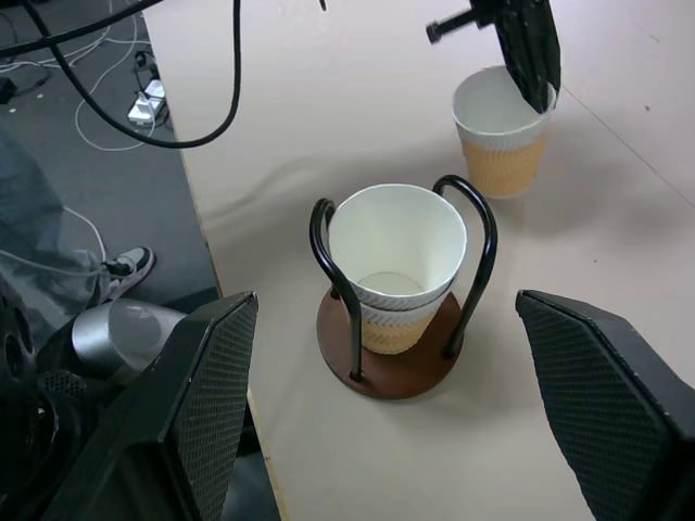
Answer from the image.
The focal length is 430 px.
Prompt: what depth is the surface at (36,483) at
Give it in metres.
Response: I'd estimate 0.286 m.

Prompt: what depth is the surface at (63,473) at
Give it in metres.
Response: I'd estimate 0.307 m.

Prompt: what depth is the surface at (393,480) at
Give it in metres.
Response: I'd estimate 0.265 m.

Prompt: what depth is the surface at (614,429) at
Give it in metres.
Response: I'd estimate 0.069 m.

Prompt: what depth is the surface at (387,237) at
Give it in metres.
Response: I'd estimate 0.268 m.

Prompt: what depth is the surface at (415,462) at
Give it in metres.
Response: I'd estimate 0.269 m.

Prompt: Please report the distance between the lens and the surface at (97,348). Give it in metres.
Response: Depth: 0.419 m.

